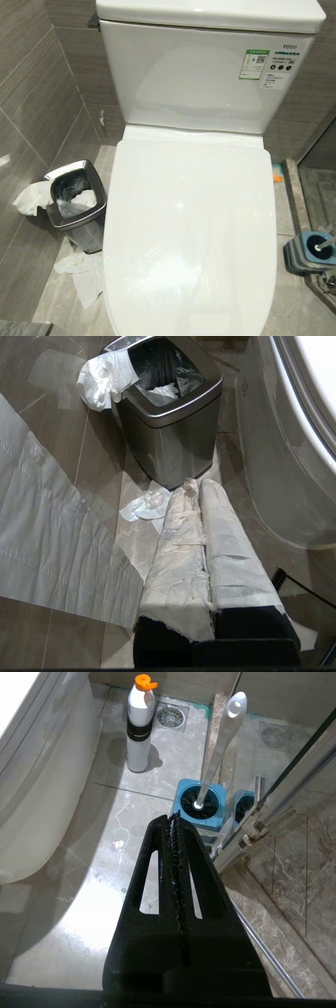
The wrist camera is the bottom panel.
Input: Which is the more faraway one, the cleaner near (139,728) or the brush near (220,742)?
Output: the cleaner
Input: How far is the holder near (201,804) from where the picture was taken? Measure in centimeters.
Output: 59.3 cm
Input: Tell me how far into the scene the spot at pixel (311,752) sits, measured from the camera. Measure in centimeters.
Output: 31.5 cm
Input: How far back from the lens is the spot at pixel (234,850)? Measure in centimeters.
Output: 51.3 cm
Input: If you measured from the camera, how much farther would the spot at pixel (188,733) be than the spot at pixel (279,901)? Measure in centimeters.
Output: 19.9 cm
Input: Given the spot at pixel (62,807) and the spot at pixel (227,822), return the one closer to the camera.
Output: the spot at pixel (227,822)
Input: Estimate the camera's range to the spot at pixel (322,832). Measure in centimeters.
Output: 76.1 cm
Input: I'm wondering how far the spot at pixel (322,832) is from the holder near (201,804). Measure in centimeters.
Output: 35.3 cm
